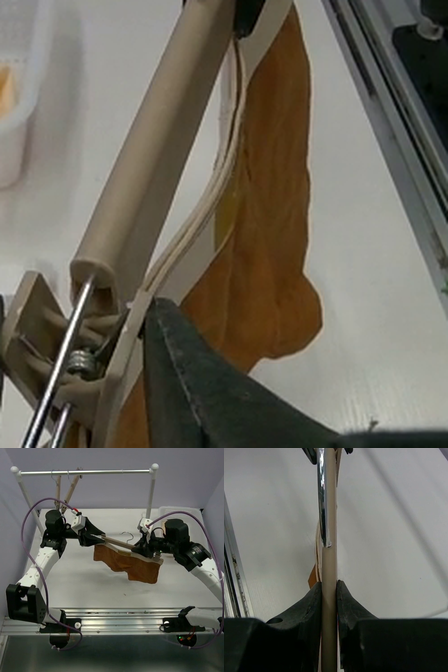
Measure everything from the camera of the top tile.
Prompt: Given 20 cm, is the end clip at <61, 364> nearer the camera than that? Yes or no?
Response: yes

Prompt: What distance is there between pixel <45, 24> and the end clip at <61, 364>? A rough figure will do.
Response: 49 cm

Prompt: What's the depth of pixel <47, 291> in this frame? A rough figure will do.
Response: 15 cm

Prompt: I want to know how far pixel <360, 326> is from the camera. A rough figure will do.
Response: 51 cm

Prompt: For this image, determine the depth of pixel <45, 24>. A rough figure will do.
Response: 57 cm

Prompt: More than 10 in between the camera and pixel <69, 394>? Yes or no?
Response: no

